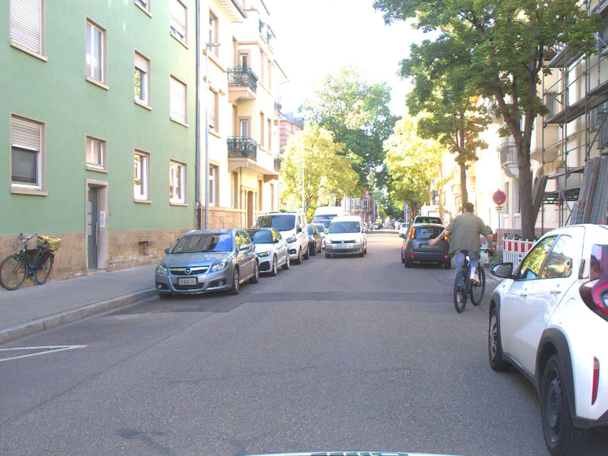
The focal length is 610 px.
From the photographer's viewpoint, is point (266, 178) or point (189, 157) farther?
point (266, 178)

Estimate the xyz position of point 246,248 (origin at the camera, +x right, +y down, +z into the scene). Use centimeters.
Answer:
(-136, 46, 1447)

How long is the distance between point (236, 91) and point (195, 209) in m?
7.80

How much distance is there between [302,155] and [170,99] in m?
39.0

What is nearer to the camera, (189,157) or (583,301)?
(583,301)

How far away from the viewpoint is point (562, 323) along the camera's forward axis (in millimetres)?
4124

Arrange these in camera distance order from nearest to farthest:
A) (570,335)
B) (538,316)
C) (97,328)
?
(570,335) → (538,316) → (97,328)

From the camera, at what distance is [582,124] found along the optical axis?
21898mm

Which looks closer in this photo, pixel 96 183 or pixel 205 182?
pixel 96 183

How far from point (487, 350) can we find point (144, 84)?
16518 mm

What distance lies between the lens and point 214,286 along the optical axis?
1305 centimetres

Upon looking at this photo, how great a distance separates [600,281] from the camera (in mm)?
3864

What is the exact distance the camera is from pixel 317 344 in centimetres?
785

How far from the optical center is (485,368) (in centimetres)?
643

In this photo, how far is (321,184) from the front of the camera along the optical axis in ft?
193

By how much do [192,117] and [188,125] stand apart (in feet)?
2.43

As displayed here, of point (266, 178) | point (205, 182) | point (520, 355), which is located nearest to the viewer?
point (520, 355)

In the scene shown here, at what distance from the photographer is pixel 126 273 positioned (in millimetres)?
17662

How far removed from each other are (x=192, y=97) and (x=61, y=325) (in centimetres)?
1633

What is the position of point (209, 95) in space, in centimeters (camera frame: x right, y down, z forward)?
(-417, -559, 2724)

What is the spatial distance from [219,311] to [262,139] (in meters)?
24.3

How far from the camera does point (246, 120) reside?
32.8m

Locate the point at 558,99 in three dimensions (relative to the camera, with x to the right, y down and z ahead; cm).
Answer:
(1051, -508, 2500)
